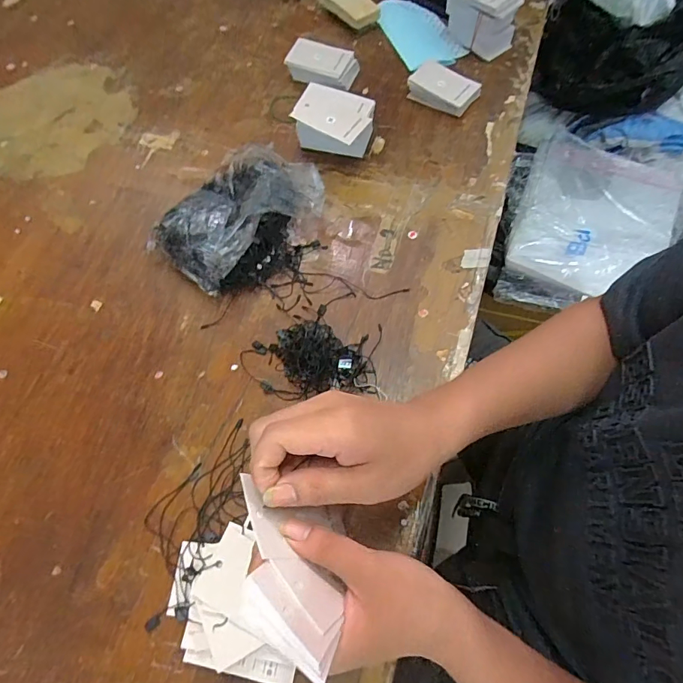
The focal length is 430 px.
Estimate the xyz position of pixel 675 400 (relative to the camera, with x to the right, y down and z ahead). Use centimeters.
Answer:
(20.6, 3.6, 25.5)

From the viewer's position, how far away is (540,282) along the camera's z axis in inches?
34.51

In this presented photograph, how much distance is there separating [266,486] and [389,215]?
1.133ft

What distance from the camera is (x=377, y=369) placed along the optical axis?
0.41 meters

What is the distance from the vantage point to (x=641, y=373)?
300 millimetres

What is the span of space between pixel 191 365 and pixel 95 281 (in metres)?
0.15

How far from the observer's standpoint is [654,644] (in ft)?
0.80

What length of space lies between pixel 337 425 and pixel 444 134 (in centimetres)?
44.4

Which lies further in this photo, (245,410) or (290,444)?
(245,410)

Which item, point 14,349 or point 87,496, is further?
point 14,349

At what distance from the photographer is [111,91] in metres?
0.60

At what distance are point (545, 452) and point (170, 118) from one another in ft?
1.96

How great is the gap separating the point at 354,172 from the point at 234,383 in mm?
289

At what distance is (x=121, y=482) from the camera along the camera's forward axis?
0.38 meters

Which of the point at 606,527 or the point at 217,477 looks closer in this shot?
the point at 606,527

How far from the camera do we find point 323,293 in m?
0.45

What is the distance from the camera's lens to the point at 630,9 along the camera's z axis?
3.004 feet

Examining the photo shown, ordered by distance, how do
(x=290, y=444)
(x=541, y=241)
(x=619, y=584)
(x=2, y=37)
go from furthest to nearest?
(x=541, y=241) → (x=2, y=37) → (x=619, y=584) → (x=290, y=444)

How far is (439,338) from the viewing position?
42.0cm

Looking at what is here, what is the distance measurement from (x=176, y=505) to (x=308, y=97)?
443 mm

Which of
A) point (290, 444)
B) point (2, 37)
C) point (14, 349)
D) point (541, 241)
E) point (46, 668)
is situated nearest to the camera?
point (290, 444)

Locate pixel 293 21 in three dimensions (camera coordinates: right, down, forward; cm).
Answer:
(-7.2, -49.1, 66.7)

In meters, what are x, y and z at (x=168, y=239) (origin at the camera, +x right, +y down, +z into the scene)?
(-0.175, -0.104, 0.450)
